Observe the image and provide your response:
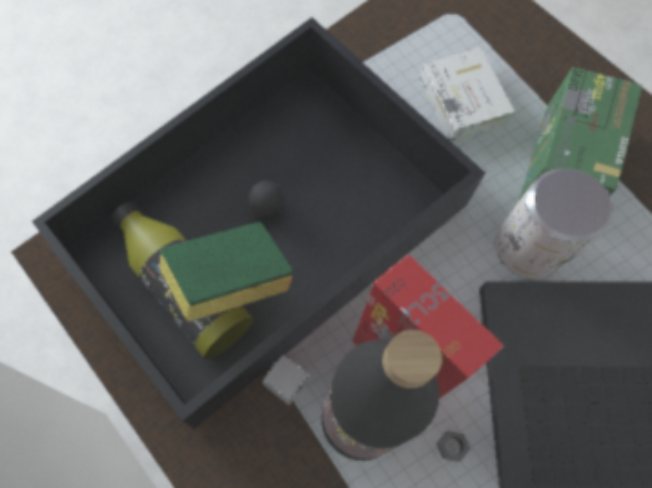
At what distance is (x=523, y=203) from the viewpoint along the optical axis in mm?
642

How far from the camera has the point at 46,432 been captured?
0.868 m

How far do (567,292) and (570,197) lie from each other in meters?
0.117

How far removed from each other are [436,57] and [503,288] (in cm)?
29.9

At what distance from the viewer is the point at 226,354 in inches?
26.12

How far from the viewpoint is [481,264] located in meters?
0.719

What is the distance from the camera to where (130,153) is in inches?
26.21

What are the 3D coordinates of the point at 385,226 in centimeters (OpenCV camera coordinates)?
(6.3, -1.8, 72.7)

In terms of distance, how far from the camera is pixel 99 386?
146.5 cm

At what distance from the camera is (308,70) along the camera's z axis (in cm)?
80.0

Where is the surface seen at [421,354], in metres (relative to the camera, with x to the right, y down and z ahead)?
(0.052, 0.062, 0.371)

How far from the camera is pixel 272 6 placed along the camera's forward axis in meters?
1.903

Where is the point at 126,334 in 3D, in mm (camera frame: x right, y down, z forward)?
(-188, 85, 593)

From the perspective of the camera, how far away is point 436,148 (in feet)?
2.287
